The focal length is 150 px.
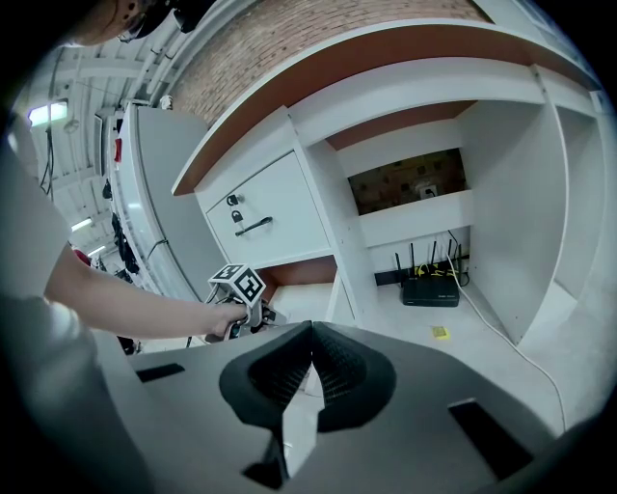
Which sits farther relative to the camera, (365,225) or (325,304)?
(365,225)

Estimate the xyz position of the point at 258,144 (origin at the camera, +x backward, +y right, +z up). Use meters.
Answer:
(-0.231, -0.095, 0.191)

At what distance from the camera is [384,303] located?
2.288ft

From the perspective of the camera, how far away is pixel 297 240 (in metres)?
0.285

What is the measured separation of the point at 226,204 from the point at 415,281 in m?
0.912

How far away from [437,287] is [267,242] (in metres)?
0.801

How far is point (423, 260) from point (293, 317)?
2.438ft

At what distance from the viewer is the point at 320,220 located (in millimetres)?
251

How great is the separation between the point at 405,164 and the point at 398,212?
0.879ft

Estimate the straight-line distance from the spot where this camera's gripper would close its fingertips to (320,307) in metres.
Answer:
0.309

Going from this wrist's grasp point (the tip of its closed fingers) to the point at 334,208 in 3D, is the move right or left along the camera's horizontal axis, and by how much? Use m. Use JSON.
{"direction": "right", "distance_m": 0.055}

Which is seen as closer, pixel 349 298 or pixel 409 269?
pixel 349 298

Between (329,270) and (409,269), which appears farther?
(409,269)

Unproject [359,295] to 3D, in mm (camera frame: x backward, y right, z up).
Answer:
(-338, 120, -120)

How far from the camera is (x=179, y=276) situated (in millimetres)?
565

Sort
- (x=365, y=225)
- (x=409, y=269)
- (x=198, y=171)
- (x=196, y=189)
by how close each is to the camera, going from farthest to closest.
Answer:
1. (x=409, y=269)
2. (x=365, y=225)
3. (x=196, y=189)
4. (x=198, y=171)

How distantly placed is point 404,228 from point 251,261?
0.634 metres

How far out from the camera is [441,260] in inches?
25.47

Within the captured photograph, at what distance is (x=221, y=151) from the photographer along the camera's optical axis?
0.250 meters

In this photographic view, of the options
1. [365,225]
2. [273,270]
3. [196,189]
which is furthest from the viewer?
[365,225]

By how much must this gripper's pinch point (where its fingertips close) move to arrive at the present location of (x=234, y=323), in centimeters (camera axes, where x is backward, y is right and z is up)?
(-8.7, -10.8, -6.5)

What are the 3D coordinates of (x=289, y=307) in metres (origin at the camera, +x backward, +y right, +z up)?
(-0.439, -0.064, -0.192)

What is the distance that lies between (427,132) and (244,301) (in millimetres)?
834

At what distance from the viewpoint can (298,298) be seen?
453mm

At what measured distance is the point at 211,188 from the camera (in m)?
0.317

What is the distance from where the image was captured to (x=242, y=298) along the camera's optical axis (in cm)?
20.0

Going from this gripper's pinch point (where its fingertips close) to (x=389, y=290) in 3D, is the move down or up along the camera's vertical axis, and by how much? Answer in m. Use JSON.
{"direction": "down", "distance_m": 0.200}
